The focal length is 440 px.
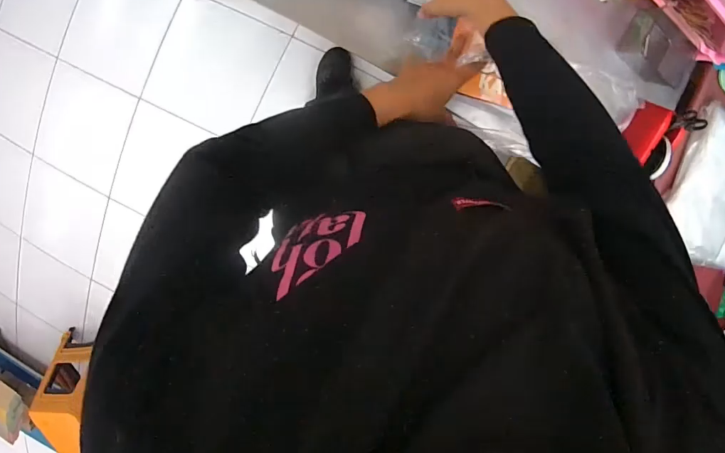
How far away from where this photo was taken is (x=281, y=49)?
4.374ft

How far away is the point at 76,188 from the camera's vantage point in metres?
1.441

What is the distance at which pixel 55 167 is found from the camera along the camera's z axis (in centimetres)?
141.2

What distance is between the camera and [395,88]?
0.459 meters

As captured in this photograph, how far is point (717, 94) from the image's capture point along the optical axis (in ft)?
2.026

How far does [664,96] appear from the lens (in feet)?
2.057

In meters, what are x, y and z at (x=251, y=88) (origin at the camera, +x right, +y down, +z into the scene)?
(-0.373, -0.453, 1.376)

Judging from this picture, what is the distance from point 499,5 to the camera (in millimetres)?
445

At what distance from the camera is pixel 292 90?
138.0 centimetres

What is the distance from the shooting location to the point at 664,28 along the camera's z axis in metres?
0.604
